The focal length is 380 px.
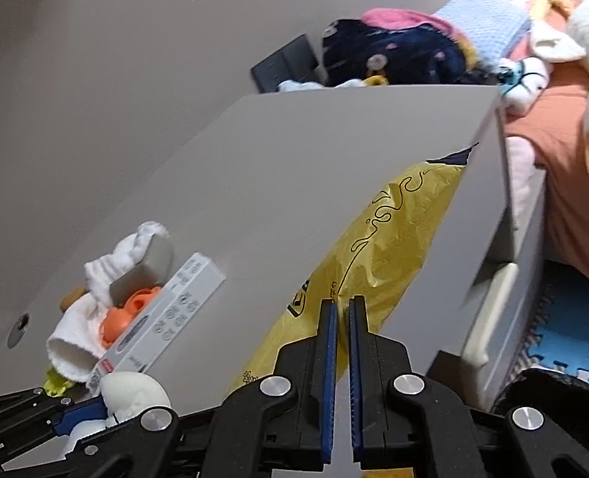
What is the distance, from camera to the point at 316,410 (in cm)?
7.9

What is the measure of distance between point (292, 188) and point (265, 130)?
176 millimetres

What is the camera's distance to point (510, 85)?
71.8 centimetres

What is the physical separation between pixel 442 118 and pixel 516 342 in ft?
2.16

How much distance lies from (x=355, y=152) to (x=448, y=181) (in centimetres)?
28.2

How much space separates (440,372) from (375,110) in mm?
437

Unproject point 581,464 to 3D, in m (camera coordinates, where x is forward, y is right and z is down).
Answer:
(0.047, 0.051, 0.044)

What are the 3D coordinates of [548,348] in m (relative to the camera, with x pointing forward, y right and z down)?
(0.798, 0.643, 0.297)

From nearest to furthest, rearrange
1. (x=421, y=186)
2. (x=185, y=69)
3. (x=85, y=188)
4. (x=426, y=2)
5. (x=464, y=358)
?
(x=421, y=186), (x=464, y=358), (x=85, y=188), (x=185, y=69), (x=426, y=2)

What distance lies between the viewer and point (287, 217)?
14.37 inches

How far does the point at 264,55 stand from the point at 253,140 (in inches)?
11.83

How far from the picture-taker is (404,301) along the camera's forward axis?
11.25 inches

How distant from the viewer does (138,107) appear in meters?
0.58

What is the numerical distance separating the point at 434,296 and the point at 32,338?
0.52m

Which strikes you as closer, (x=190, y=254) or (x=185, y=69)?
(x=190, y=254)

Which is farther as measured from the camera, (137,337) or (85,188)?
(85,188)

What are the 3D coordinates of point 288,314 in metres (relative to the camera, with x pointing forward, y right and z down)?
(0.143, -0.003, 0.029)

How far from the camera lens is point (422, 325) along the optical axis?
32.6cm

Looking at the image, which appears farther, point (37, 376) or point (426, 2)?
point (426, 2)

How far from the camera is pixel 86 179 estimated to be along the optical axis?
1.789 ft

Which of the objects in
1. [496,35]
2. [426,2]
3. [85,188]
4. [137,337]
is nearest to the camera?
[137,337]

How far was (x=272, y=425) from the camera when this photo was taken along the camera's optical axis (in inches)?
2.95

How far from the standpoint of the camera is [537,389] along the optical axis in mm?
601
